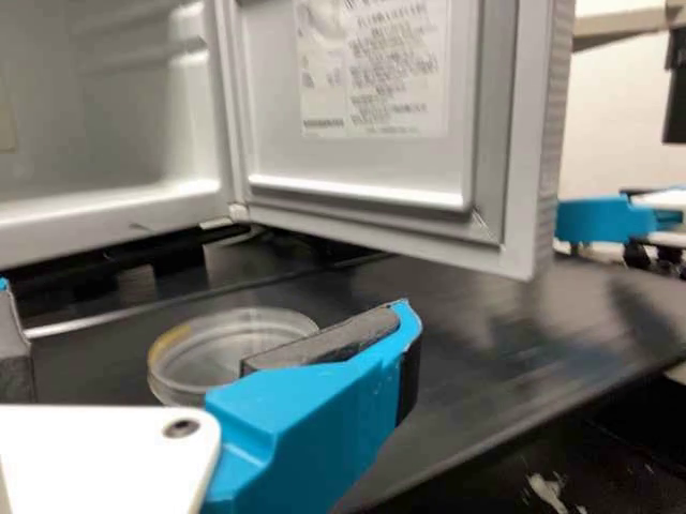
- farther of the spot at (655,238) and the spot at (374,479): The spot at (655,238).
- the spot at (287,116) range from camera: 427 mm.
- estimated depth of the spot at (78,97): 632 mm.
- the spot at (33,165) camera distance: 611 mm.
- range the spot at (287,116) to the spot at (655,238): 341 mm.
